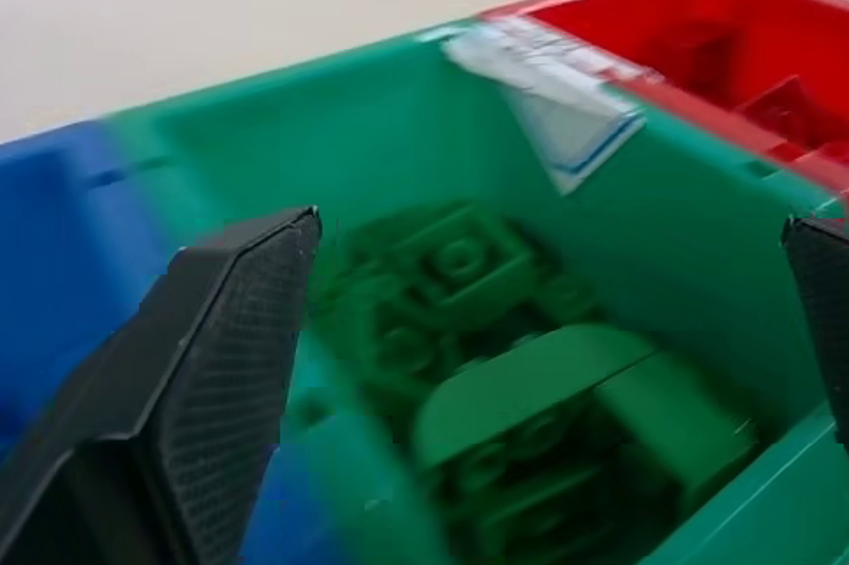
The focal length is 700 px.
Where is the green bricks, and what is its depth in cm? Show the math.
Position in the image: (506, 384)
Endpoints: (442, 511), (702, 381)
Size in pixels = √((702 − 442)² + (511 − 381)²) = 291 px
Real size ≈ 7.1 cm
Depth = focal length × real size ÷ size in pixels = 700 × 7.1 ÷ 291 = 17.1 cm
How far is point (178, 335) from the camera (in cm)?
6.3
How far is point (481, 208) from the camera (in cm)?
24.0
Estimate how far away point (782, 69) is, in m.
0.297
